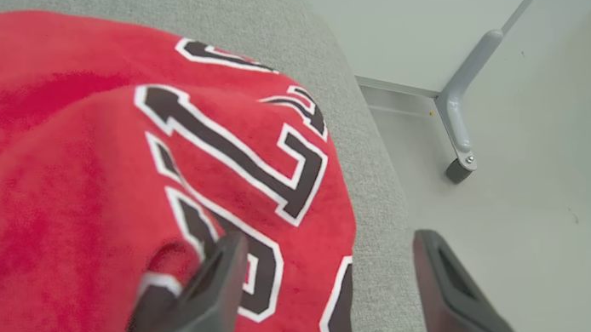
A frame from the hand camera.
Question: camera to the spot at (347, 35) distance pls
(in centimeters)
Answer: It's about 80.8 centimeters away.

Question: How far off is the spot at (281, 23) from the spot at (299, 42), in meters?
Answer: approx 0.021 meters

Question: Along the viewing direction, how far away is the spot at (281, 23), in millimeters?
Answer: I'd estimate 319 millimeters.

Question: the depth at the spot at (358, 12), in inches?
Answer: I'd estimate 30.3 inches.

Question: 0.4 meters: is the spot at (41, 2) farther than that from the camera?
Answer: no

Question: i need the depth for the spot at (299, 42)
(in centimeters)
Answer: The depth is 31.2 centimeters.

